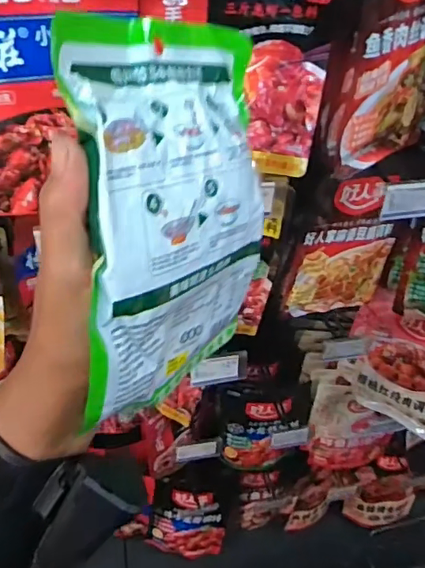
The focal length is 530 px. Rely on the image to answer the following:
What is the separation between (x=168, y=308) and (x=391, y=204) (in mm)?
355

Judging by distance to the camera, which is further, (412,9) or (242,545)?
(242,545)

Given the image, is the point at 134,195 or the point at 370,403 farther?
the point at 370,403

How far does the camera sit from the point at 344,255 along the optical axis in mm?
701

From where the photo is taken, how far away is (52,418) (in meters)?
0.277

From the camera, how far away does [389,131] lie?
0.586m

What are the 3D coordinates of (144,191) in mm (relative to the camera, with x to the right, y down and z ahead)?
(-32, -43, 245)

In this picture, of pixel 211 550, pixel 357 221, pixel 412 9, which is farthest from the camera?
pixel 211 550

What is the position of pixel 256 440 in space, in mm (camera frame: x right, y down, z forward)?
(88, 312, 1073)

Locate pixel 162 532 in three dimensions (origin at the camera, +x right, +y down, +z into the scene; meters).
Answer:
(-0.115, 0.569, 1.234)

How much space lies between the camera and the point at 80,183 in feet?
0.753

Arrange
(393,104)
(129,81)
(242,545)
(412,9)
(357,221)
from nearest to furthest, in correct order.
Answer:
(129,81), (412,9), (393,104), (357,221), (242,545)

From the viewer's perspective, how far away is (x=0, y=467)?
0.932 feet

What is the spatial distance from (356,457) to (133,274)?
3.378 ft

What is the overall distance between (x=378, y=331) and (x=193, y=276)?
2.233ft

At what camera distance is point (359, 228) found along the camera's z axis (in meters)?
0.684

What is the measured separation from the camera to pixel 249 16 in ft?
1.606

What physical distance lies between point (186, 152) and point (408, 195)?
0.355 metres

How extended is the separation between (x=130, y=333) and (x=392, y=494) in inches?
48.29

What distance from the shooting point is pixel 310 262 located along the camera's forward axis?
686 millimetres

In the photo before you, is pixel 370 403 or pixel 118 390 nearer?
pixel 118 390

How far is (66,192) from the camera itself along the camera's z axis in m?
0.229

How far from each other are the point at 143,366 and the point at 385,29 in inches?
16.00
